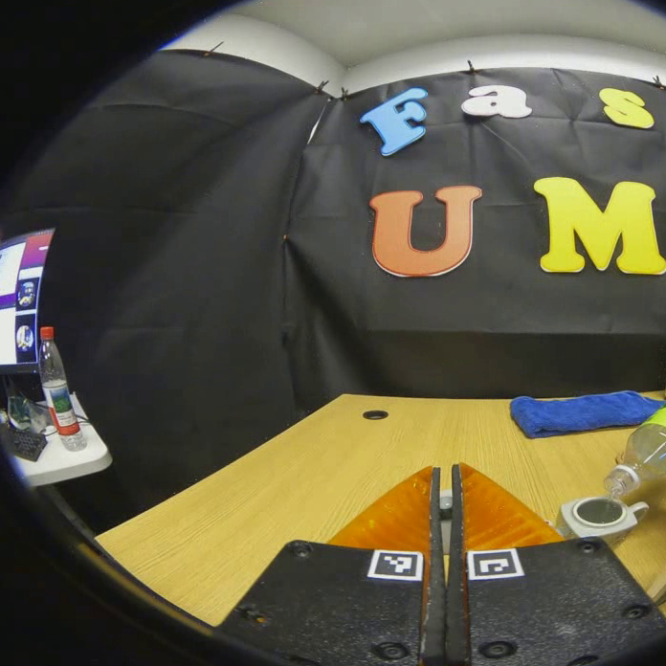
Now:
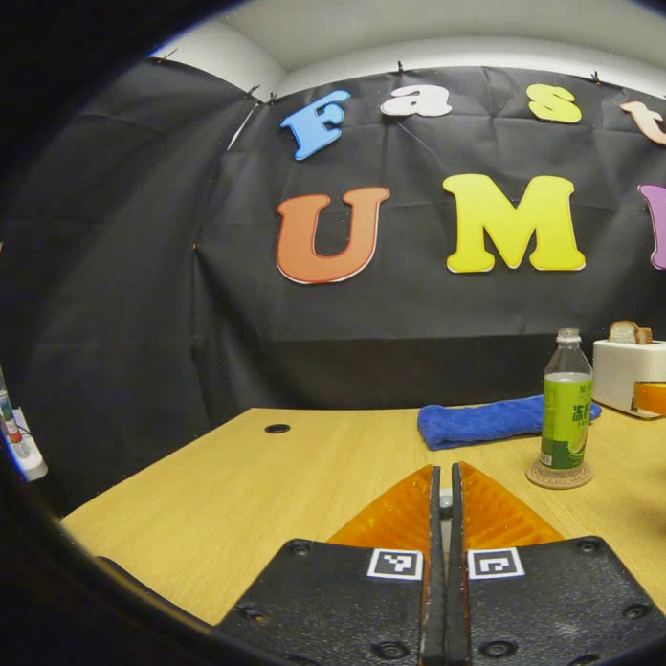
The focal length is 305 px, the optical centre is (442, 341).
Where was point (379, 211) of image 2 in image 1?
[473, 210]
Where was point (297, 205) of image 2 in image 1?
[389, 200]
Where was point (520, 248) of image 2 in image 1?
[607, 251]
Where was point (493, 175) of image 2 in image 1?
[580, 179]
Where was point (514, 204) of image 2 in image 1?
[601, 208]
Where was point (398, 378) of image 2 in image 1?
[492, 370]
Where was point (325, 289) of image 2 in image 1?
[422, 283]
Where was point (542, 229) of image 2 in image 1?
[627, 233]
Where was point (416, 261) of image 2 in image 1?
[511, 259]
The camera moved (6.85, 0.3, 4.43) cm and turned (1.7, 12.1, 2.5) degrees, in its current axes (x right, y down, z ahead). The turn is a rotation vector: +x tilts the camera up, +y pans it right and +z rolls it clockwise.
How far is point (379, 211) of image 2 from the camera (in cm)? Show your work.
Same point in image 1: (473, 210)
Lens distortion: too large to triangulate
Estimated depth ≈ 69.6 cm
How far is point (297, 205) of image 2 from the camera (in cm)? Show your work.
Same point in image 1: (389, 200)
Lens distortion: too large to triangulate
Estimated depth ≈ 69.6 cm
